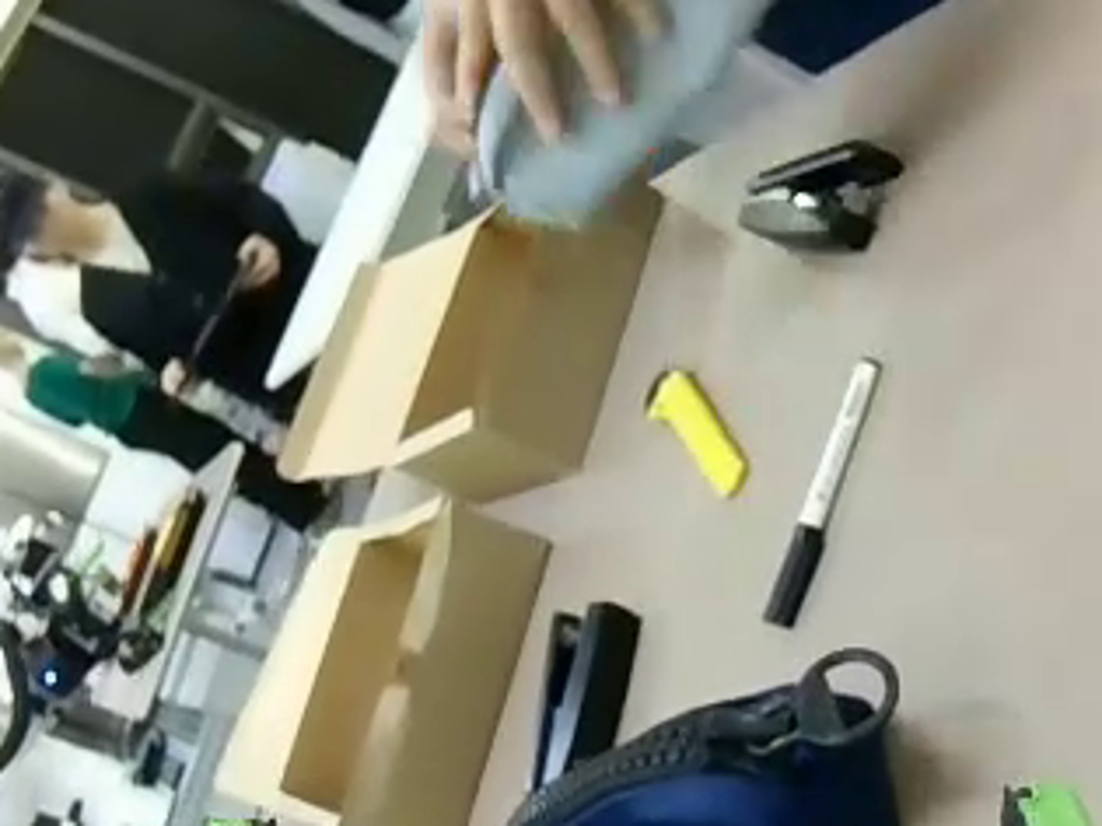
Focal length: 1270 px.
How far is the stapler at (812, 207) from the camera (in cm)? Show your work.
Physical size ≈ 6.3 cm
Opposite edges: (794, 248), (840, 145)
Size in the image = sqrt((840 - 794)^2 + (248 - 145)^2) = 113 px
Depth = focal length * physical size / size in the image = 1270 * 6.3 / 113 = 70.8 cm
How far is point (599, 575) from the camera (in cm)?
80.4
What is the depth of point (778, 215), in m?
0.711
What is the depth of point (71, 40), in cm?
556.5
